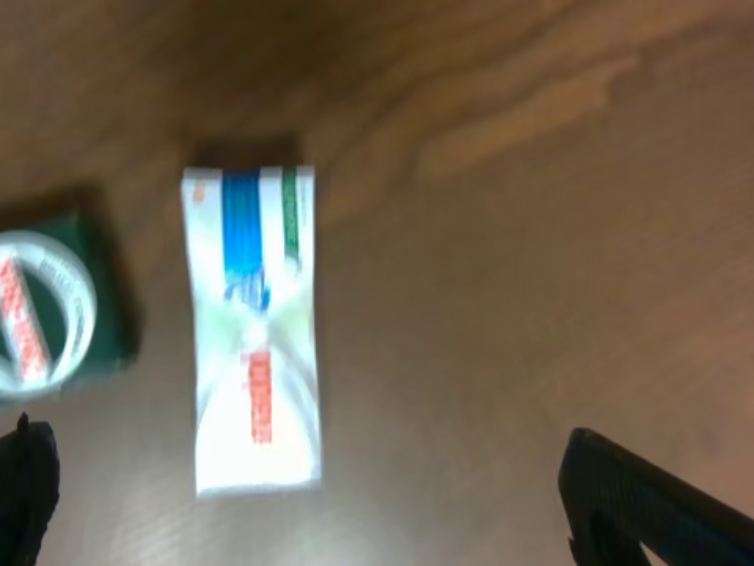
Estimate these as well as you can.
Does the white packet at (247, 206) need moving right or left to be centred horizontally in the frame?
right
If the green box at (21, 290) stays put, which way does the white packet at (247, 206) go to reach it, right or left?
left
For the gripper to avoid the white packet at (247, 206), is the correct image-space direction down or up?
down
